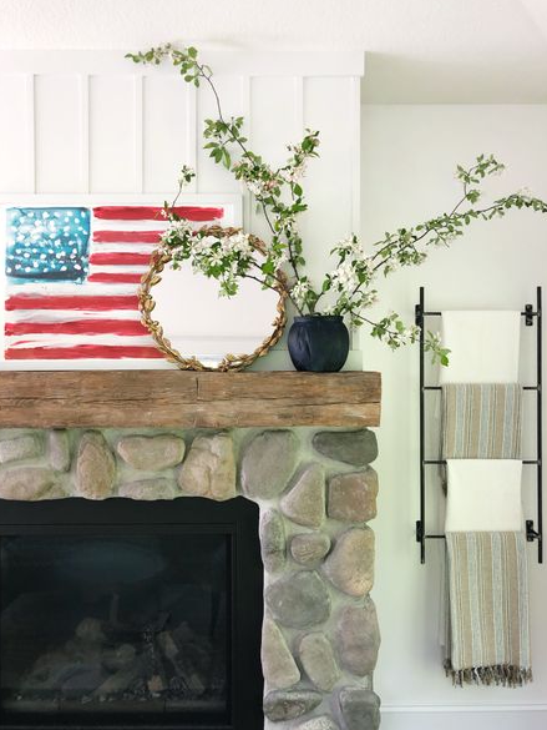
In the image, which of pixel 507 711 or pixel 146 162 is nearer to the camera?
pixel 146 162

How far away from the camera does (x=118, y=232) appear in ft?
7.56

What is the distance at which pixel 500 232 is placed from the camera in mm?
2761

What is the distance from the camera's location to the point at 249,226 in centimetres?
232

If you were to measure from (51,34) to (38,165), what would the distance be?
0.39 m

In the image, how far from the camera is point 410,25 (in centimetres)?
216

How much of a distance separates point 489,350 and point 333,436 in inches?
30.4

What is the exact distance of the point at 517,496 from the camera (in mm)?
2647

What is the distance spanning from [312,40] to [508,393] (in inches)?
54.7

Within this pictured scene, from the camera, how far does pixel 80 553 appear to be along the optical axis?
2.52 m

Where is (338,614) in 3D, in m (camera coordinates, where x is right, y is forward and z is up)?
(0.20, 2.27, -0.78)

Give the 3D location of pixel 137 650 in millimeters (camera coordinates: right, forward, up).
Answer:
(-474, 2539, -996)

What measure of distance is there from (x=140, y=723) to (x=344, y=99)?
7.17 ft

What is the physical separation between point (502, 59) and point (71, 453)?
1.87 metres

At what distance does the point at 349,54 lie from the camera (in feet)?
7.53

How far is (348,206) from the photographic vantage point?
91.4 inches

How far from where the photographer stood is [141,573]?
8.28 ft

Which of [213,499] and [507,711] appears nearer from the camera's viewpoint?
[213,499]

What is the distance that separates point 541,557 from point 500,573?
193mm

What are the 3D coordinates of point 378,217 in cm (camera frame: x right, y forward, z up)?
(40, 276, 56)
